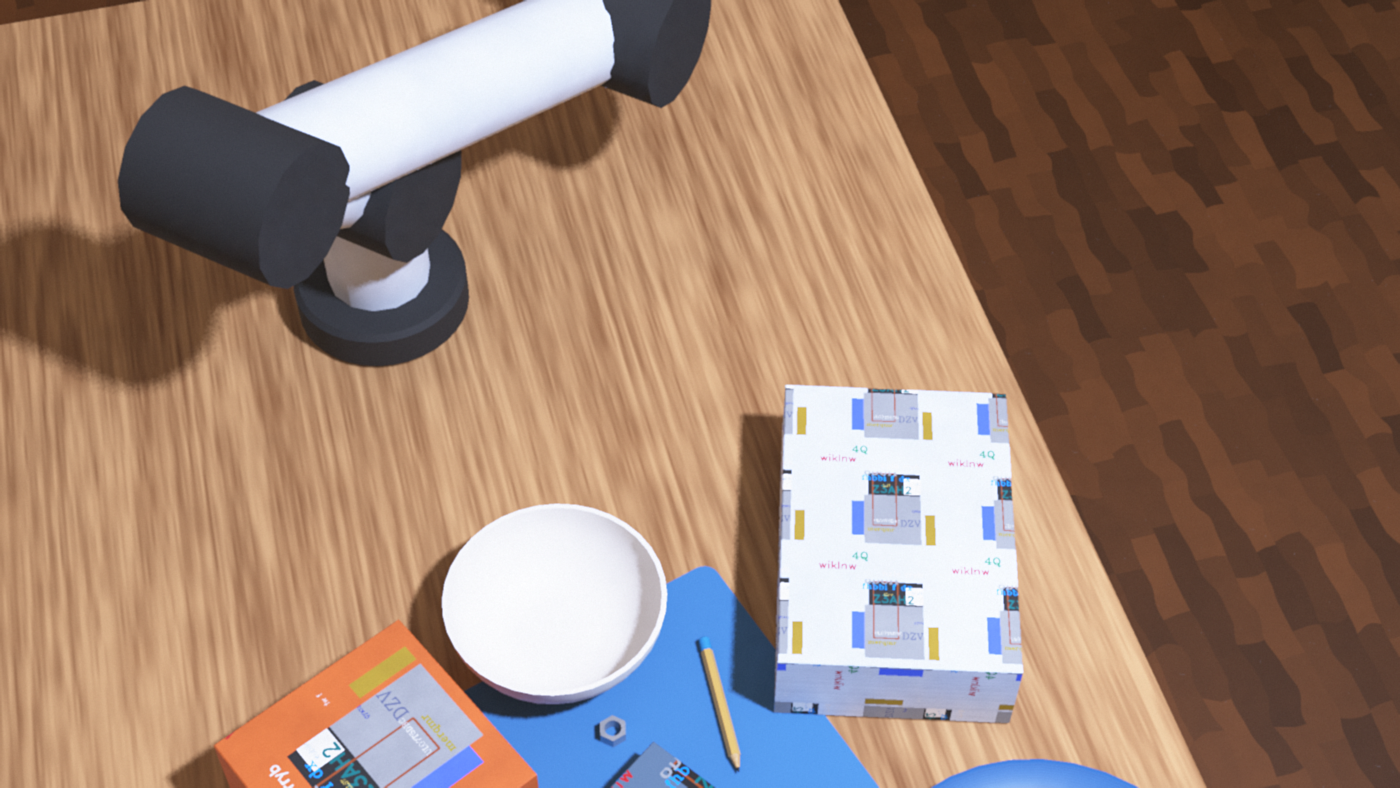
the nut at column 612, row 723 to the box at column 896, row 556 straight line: 0.2 m.
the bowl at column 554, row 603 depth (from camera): 1.3 m.
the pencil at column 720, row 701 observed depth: 1.3 m.
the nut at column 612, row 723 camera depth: 1.3 m.
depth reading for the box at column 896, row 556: 1.3 m.
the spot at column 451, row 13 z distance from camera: 1.7 m.
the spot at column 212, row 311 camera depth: 1.5 m.
